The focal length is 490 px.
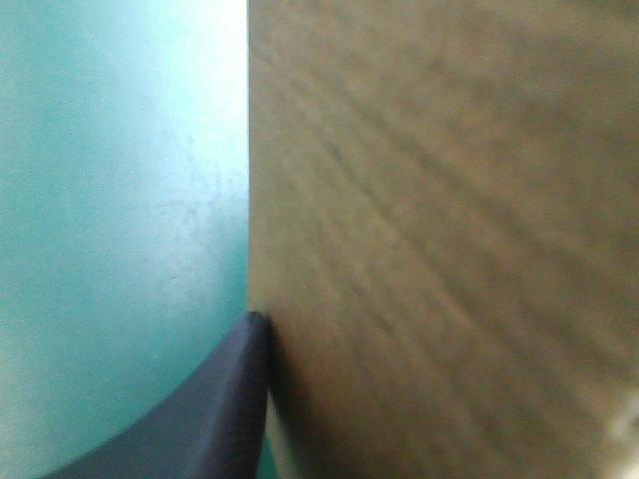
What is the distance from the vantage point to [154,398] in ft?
0.99

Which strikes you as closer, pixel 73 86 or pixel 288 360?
pixel 288 360

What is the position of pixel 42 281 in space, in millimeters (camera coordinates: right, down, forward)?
(-165, 41, 302)

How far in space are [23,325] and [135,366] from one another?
0.07 metres

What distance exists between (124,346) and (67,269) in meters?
0.06

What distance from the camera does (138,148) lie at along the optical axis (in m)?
0.33

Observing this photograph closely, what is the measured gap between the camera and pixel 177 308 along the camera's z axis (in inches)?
12.43

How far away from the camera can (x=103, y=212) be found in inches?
12.50

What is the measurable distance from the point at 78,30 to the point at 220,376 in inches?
12.89

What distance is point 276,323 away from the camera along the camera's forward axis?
10.9 cm

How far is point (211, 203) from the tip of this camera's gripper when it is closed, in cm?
23.0

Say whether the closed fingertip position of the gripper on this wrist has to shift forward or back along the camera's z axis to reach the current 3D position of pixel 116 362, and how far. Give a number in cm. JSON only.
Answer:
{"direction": "forward", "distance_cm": 18.2}

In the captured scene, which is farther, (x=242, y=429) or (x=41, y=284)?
(x=41, y=284)

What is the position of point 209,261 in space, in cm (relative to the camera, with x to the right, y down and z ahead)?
(-7.0, 3.1, 32.6)

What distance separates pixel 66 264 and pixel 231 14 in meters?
0.21

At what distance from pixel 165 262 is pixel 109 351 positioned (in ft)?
0.20

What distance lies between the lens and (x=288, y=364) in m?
0.10

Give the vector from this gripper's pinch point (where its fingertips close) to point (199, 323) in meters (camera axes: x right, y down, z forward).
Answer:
(-0.076, 0.038, 0.197)

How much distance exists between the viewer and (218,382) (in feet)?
0.27

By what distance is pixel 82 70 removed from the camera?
1.089ft

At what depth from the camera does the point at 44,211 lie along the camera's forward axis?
0.31 metres

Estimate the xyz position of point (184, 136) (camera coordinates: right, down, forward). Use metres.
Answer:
(-0.090, -0.054, 0.339)

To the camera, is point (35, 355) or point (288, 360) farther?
point (35, 355)

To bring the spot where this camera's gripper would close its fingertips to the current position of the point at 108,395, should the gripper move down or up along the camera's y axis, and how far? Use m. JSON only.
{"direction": "down", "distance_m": 0.077}

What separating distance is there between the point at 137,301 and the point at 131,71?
156 millimetres
